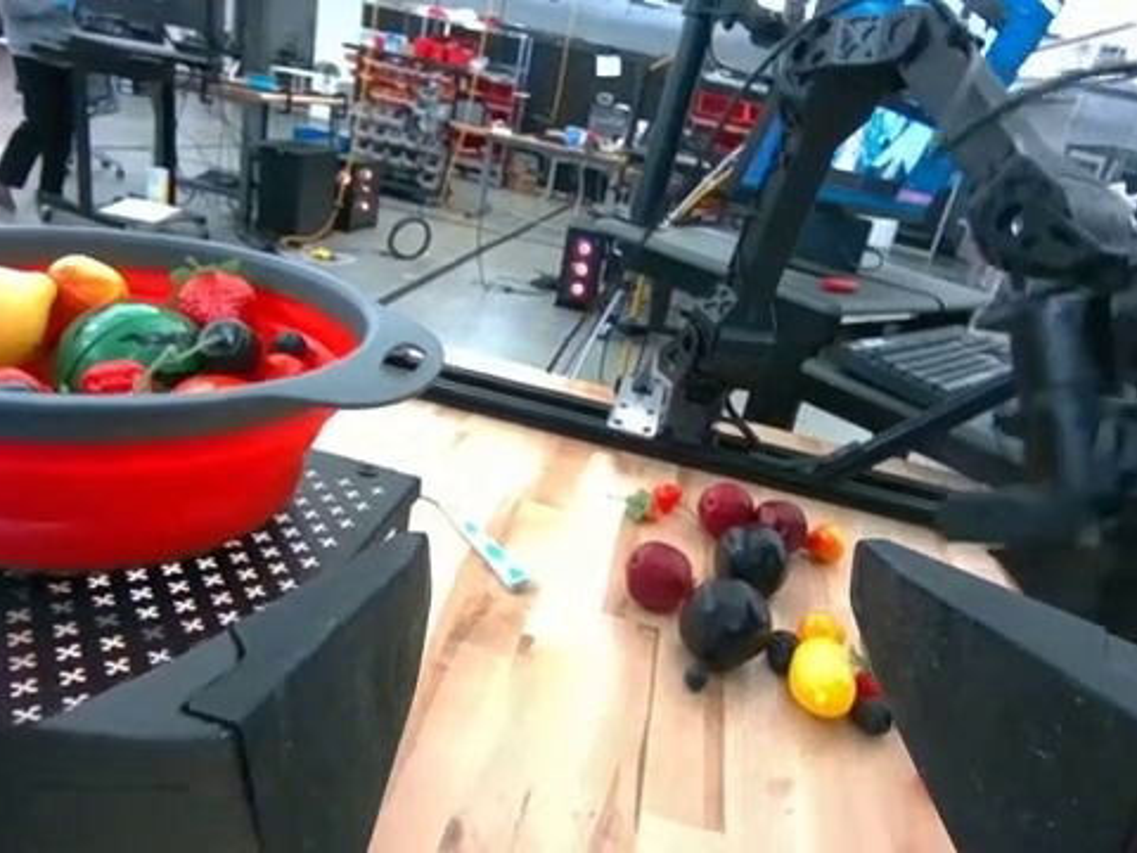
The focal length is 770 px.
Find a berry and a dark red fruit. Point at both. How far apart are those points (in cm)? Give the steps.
Berry: at (782, 643), depth ≈ 50.4 cm
Dark red fruit: at (659, 572), depth ≈ 53.6 cm
Offset across the image ≈ 8.8 cm
Depth offset = 53.6 - 50.4 = 3.2 cm
Distance = √(offset across the image² + depth offset²) = √(8.8² + 3.2²) = 9.4 cm
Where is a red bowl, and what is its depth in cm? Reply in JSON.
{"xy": [60, 484], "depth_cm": 20.8}
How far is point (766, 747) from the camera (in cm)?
43.9
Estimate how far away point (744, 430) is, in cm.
74.2
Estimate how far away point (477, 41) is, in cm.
430.0
